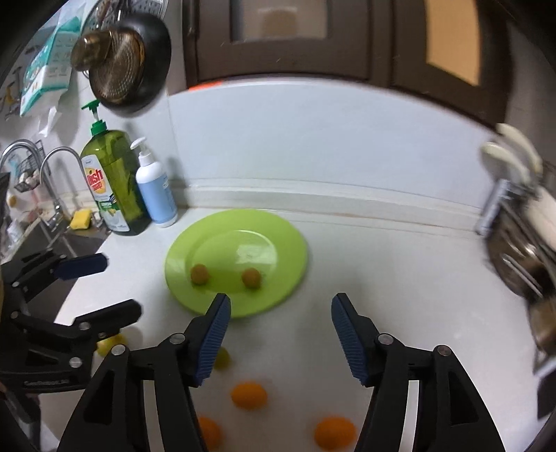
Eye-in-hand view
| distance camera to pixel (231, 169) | 39 cm |
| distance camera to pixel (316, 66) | 30 cm |
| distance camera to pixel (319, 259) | 33 cm |
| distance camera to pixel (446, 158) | 30 cm |
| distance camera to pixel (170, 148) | 37 cm |
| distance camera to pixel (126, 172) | 31 cm |
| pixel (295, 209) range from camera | 42 cm |
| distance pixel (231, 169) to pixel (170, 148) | 14 cm |
